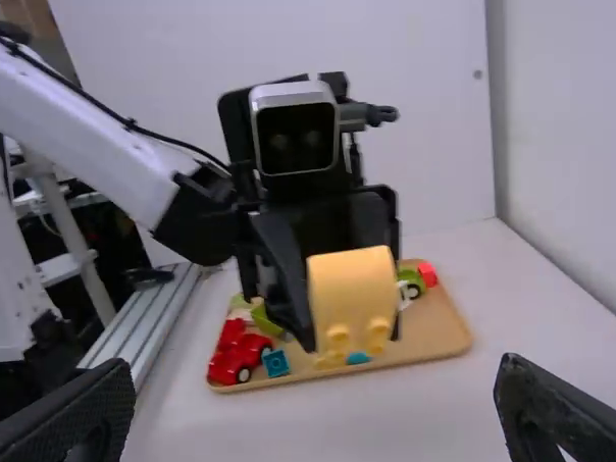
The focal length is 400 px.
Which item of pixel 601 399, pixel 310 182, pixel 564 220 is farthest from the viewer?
pixel 564 220

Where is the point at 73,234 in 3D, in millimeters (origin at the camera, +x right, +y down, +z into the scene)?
(-633, 8, 1079)

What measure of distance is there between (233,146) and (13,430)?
251mm

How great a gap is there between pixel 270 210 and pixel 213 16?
2.162ft

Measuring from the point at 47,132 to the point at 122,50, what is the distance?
0.56 metres

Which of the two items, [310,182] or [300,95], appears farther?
[310,182]

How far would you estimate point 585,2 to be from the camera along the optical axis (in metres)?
0.52

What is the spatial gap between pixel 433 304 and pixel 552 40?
443 millimetres

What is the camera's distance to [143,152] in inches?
11.74

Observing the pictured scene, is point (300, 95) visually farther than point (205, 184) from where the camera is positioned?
No

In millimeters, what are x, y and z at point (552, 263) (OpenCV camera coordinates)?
(421, 56, 681)

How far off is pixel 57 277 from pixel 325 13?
3.138ft

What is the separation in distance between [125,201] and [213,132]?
542 millimetres

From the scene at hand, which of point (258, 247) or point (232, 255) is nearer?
point (258, 247)

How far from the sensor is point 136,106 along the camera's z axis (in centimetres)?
79.7

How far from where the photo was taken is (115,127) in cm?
30.5

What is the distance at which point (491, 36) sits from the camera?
77.0cm

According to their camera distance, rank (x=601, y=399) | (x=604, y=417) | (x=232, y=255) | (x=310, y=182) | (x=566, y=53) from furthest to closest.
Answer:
(x=566, y=53) > (x=601, y=399) > (x=232, y=255) > (x=310, y=182) > (x=604, y=417)

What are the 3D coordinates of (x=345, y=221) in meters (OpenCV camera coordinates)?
(0.021, -0.005, 0.230)

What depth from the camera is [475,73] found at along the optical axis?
776 millimetres

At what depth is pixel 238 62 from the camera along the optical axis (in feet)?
2.51

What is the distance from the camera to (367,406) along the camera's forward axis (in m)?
0.49

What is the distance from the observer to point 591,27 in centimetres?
51.7
